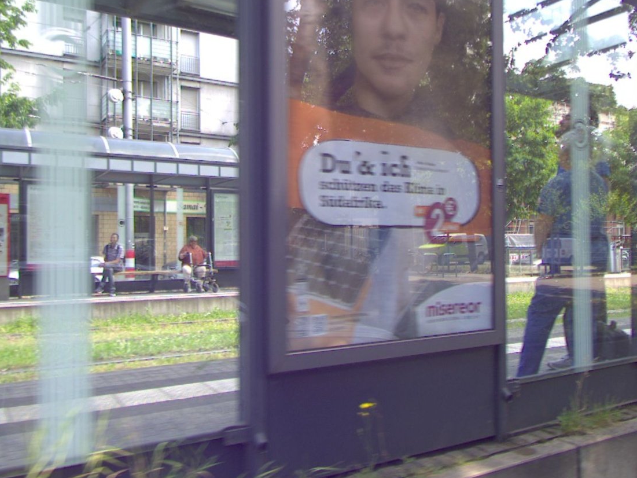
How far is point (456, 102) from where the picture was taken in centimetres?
274

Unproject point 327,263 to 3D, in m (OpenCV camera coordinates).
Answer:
(0.03, 0.09, 2.35)

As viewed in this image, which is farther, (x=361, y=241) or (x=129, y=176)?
(x=129, y=176)

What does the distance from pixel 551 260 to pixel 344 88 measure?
2.02 meters

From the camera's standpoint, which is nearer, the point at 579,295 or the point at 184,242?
the point at 579,295

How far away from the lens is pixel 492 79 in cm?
282

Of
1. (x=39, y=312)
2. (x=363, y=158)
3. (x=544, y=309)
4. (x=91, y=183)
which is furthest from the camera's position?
(x=39, y=312)

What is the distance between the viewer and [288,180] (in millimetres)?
2229

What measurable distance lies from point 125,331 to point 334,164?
6601 mm

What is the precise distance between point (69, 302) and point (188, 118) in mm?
20642

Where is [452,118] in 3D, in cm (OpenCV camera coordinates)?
(63, -55, 276)

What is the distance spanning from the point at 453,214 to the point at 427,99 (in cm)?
54

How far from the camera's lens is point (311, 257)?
2.32 m

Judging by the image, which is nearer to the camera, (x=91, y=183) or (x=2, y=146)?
(x=91, y=183)

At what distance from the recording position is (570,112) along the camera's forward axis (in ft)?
11.0

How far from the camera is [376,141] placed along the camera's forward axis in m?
2.45

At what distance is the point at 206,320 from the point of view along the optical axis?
30.5ft

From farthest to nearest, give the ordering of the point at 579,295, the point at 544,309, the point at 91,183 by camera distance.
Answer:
the point at 544,309 → the point at 579,295 → the point at 91,183

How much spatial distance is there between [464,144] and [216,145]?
91.0 feet

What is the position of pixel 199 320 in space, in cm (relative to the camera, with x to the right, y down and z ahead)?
(-198, 131, 934)

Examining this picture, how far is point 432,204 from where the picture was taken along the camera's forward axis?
106 inches

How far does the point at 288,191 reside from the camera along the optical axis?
224cm

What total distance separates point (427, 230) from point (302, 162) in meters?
0.75
